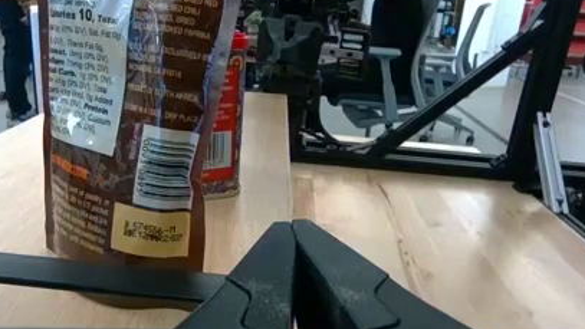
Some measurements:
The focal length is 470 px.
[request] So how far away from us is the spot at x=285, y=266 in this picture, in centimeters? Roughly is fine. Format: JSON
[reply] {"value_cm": 8}
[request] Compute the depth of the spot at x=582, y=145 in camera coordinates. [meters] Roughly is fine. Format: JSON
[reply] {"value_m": 3.16}
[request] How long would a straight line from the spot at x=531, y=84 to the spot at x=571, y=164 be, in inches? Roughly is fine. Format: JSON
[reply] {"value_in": 8}
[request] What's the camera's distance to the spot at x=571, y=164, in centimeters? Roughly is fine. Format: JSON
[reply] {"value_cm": 84}
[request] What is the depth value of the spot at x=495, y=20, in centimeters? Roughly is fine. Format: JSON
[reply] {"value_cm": 431}
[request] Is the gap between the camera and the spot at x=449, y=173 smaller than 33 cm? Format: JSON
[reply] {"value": false}
